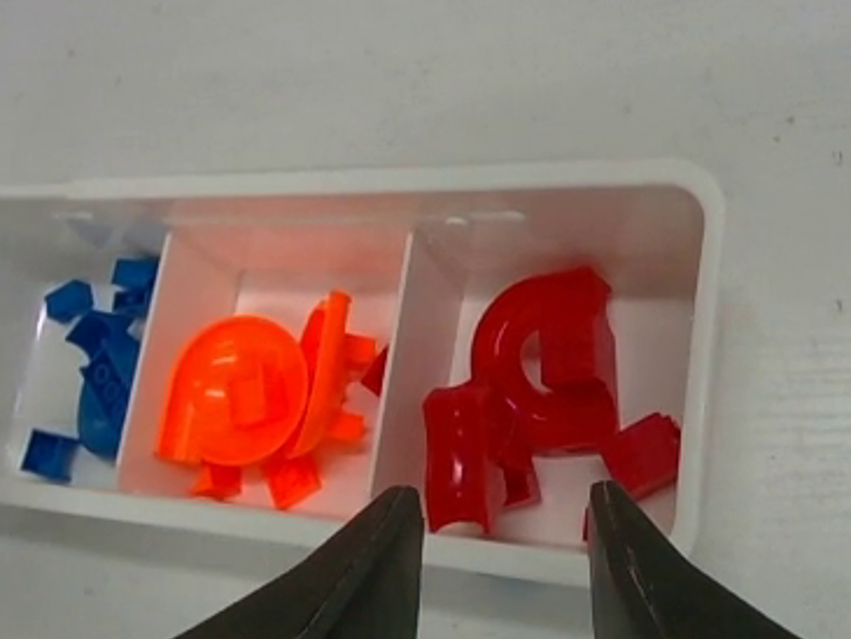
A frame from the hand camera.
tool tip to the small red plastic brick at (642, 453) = 0.097 metres
